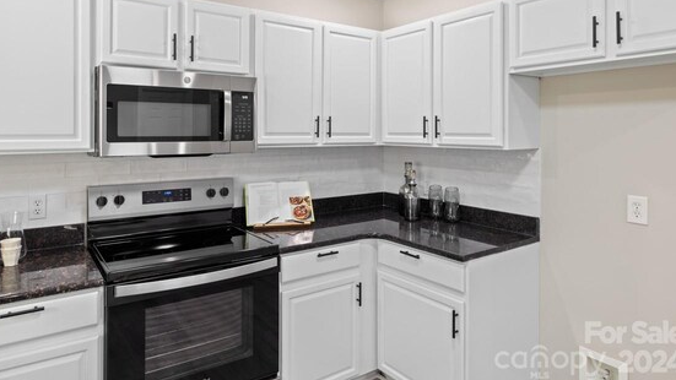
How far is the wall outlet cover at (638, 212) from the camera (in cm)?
208.0
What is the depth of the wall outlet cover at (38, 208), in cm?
219.1
